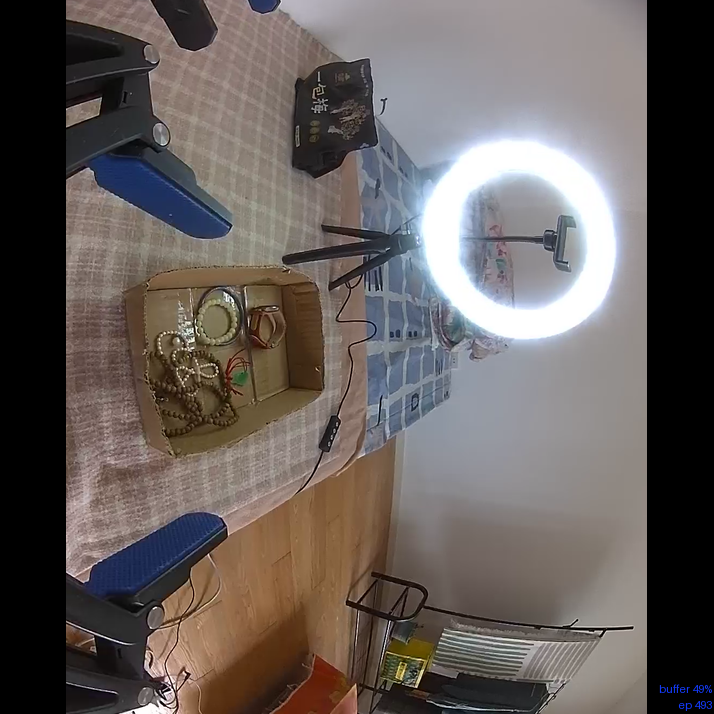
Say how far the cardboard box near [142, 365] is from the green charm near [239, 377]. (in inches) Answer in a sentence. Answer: The distance is about 6.3 in.
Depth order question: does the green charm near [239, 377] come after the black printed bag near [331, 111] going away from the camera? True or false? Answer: false
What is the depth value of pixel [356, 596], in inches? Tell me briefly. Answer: 60.0 in, roughly.
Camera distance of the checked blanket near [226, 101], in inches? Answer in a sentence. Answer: I'd say 13.5 in.
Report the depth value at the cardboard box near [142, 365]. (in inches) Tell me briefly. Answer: 9.5 in, roughly.
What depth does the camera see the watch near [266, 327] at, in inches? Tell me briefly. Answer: Around 17.3 in.
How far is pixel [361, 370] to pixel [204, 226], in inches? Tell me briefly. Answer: Close to 24.6 in.
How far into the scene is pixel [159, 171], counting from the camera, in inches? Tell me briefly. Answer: Looks like 2.5 in.
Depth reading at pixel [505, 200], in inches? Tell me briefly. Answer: Depth: 56.4 in.
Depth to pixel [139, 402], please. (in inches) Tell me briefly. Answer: Around 10.5 in.
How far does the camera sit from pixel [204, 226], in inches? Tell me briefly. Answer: Somewhere near 3.8 in.
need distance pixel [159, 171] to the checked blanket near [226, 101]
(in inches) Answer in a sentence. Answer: It comes to 17.4 in.
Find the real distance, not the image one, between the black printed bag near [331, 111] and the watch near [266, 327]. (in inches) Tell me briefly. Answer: Approximately 15.6 in.
